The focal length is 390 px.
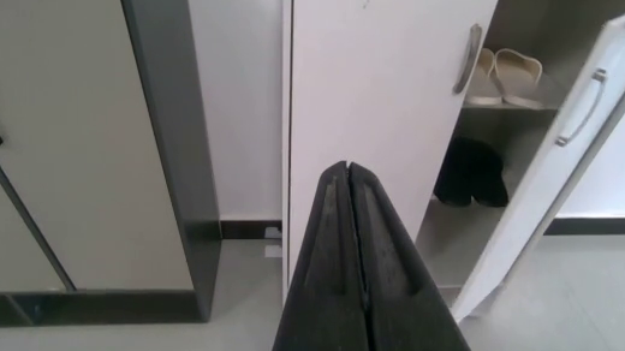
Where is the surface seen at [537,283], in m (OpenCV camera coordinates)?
(0.588, 0.281, 1.001)

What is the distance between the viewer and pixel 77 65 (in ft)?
1.568

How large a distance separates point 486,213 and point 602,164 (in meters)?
0.346

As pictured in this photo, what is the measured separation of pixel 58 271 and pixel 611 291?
4.224ft

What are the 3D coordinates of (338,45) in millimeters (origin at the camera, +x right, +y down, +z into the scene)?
(31, -159, 485)

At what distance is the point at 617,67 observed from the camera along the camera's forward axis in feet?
1.627

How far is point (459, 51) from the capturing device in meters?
0.503

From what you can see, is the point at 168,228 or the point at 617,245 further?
the point at 617,245

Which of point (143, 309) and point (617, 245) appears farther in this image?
point (617, 245)

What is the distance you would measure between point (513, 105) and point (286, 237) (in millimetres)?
432

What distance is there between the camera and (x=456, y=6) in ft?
1.534

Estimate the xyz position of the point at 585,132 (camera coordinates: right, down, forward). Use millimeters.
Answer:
(398, -62, 565)

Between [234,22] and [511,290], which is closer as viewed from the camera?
[234,22]

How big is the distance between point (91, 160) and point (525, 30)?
0.782 meters

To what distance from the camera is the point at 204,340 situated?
32.26 inches

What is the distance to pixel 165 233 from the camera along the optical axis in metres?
0.666

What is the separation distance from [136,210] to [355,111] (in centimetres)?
38.2

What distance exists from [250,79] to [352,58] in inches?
12.98

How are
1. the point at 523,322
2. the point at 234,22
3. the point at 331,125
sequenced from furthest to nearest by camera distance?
the point at 523,322, the point at 234,22, the point at 331,125

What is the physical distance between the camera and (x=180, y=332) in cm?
83.0

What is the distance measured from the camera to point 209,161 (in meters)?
0.882

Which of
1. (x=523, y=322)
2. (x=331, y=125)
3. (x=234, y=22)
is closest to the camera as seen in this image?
(x=331, y=125)

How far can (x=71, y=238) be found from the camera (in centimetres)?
65.9
